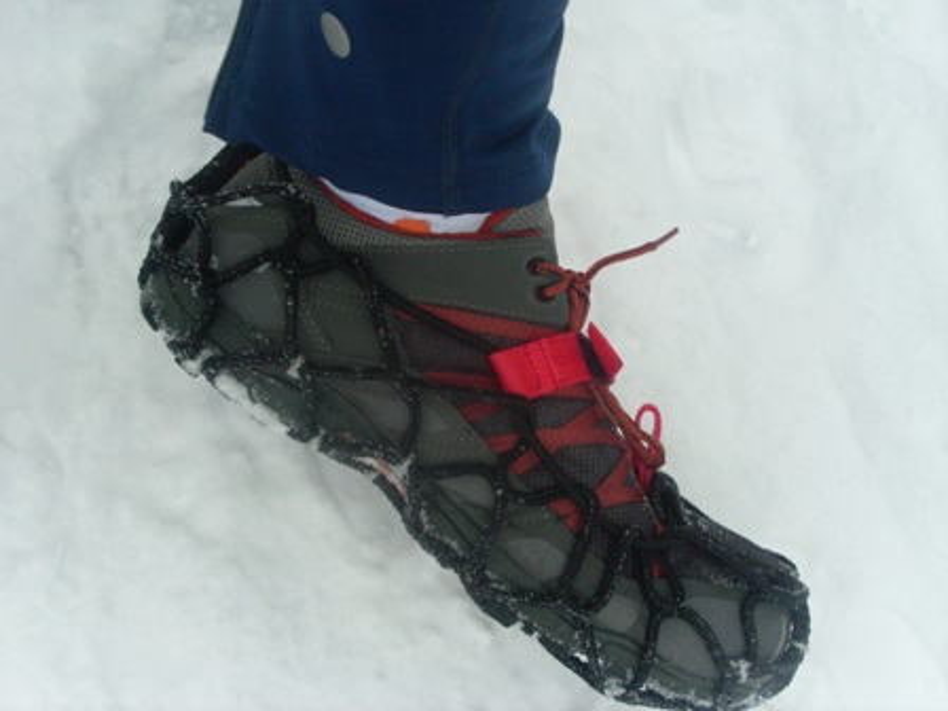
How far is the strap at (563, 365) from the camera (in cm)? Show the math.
Edges: (500, 385), (615, 350)
True size ≈ 4.8 cm
Size in the image = √((615 − 500)² + (385 − 350)²) = 120 px
Focal length ≈ 1040 px
Distance from the camera = focal length × true size / size in the image = 1040 × 4.8 / 120 = 41.6 cm
